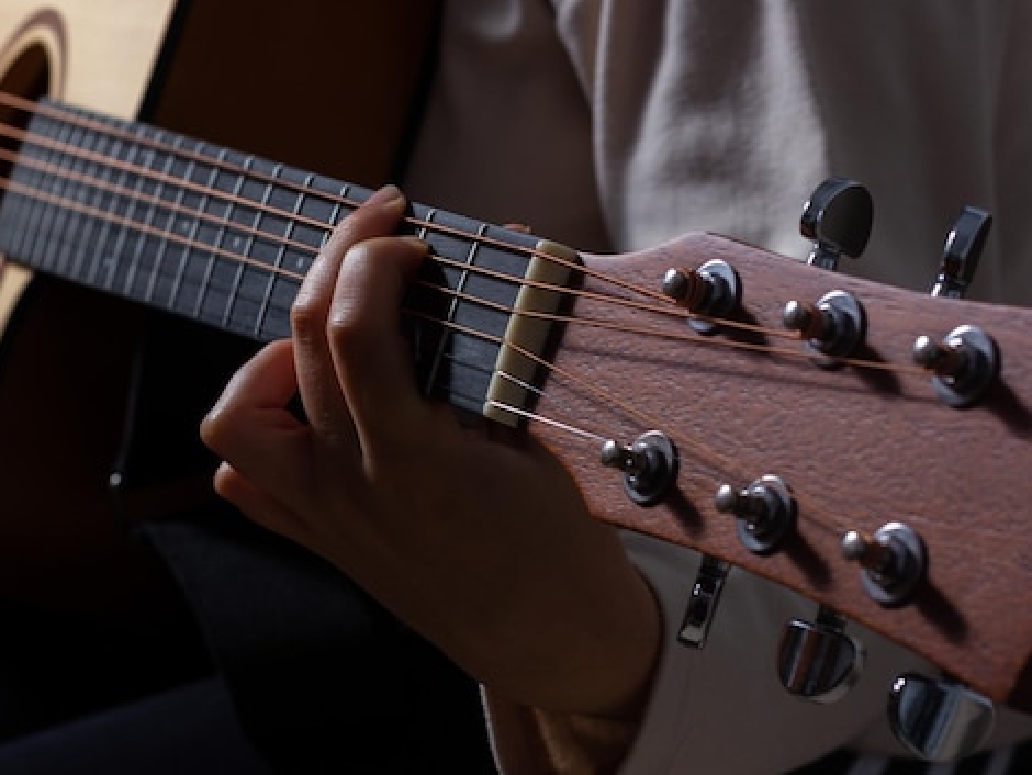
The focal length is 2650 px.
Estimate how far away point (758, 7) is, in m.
0.957
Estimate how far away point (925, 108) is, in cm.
94.8
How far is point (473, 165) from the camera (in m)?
1.076
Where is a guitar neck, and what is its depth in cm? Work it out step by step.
Pixel: (258, 246)
Endpoints: (12, 176), (547, 326)
Size in the image = sqrt((547 - 12)**2 + (326 - 176)**2) = 556 px
Physical size ~ 20.8 cm
Depth = focal length * physical size / size in the image = 2650 * 20.8 / 556 = 99.1 cm
